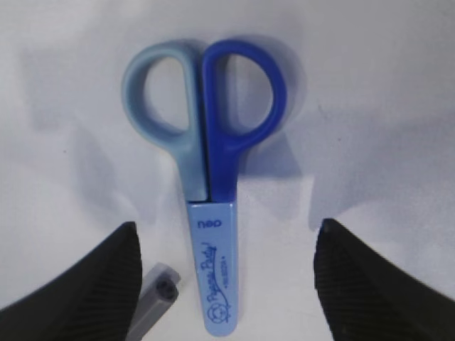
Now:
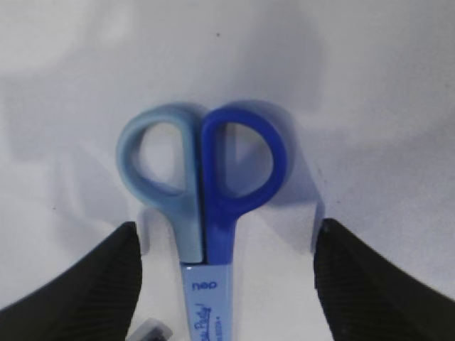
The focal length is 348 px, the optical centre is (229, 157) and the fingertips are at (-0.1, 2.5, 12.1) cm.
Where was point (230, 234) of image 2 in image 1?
[233, 171]
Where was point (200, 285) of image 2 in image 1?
[205, 223]
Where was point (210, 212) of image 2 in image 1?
[213, 148]
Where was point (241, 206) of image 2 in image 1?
[243, 142]
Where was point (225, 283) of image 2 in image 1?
[229, 222]
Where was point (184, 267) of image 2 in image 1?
[189, 205]
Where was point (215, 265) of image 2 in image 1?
[219, 202]
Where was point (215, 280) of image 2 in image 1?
[219, 219]
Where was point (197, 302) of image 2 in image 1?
[203, 240]
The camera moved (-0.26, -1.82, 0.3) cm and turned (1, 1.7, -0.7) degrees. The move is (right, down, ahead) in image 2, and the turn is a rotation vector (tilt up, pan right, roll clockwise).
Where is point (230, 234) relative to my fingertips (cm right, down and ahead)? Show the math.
In image 1: (233, 171)
Lens distortion: small
Corrected for the turn = (233, 171) rotated by (-1, -1.7, 0.7) degrees = (222, 177)
Parallax in y = 177 − 234 = -57 px
Pixels from centre = 177 − 157 = 20 px
Depth = (focal length × move down − pixels from centre × move ahead) ÷ parallax = (348 × (-1.82) − 20 × 0.3) ÷ (-57) = (-633.36 − 6) ÷ (-57) = -639.36 ÷ (-57) = 11.2 cm
Right of the camera = (x − centre x) × depth ÷ focal length = (230 − 229) × 11.2 ÷ 348 = 0.0 cm
Down from the camera = (y − centre y) × depth ÷ focal length = (234 − 157) × 11.2 ÷ 348 = 2.5 cm
Offset = (right, down, depth) − fingertips = (0.0, 2.5, 11.2) − (-0.1, 2.5, 12.1) = (0.1, 0.0, -0.9) cm
Between the fingers? yes
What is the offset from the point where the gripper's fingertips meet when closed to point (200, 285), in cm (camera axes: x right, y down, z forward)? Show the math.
In image 1: (205, 223)
Lens distortion: small
Corrected for the turn = (205, 223) rotated by (-1, -1.7, 0.7) degrees = (194, 229)
Parallax in y = 229 − 285 = -56 px
Pixels from centre = 229 − 157 = 72 px
Depth = (focal length × move down − pixels from centre × move ahead) ÷ parallax = (348 × (-1.82) − 72 × 0.3) ÷ (-56) = (-633.36 − 21.6) ÷ (-56) = -654.96 ÷ (-56) = 11.7 cm
Right of the camera = (x − centre x) × depth ÷ focal length = (200 − 229) × 11.7 ÷ 348 = -1.0 cm
Down from the camera = (y − centre y) × depth ÷ focal length = (285 − 157) × 11.7 ÷ 348 = 4.3 cm
Offset = (right, down, depth) − fingertips = (-1.0, 4.3, 11.7) − (-0.1, 2.5, 12.1) = (-0.9, 1.8, -0.4) cm
Between the fingers? maybe
